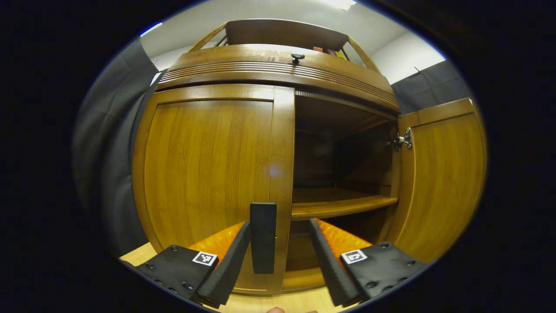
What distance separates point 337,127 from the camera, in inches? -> Approx. 15.0 inches
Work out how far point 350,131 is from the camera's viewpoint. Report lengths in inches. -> Approx. 15.9 inches
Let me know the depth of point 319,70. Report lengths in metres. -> Approx. 0.209 metres
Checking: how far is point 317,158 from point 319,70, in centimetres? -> Approx. 42.2 centimetres
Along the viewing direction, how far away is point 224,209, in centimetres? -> Approx. 17.2 centimetres
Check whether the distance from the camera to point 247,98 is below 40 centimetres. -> Yes
